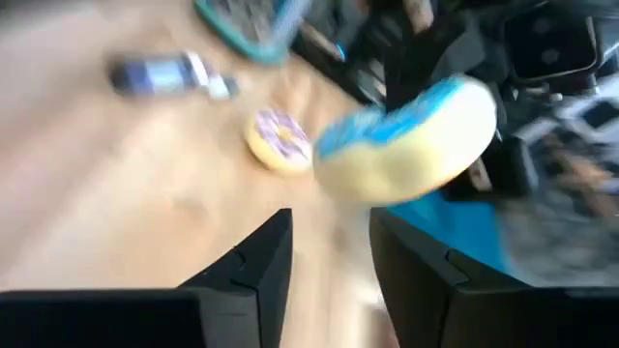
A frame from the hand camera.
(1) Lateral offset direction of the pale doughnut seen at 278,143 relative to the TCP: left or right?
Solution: Left
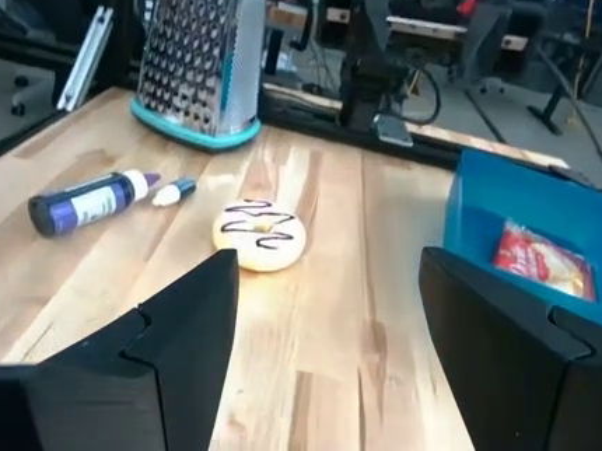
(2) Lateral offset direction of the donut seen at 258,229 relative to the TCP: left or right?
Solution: Left
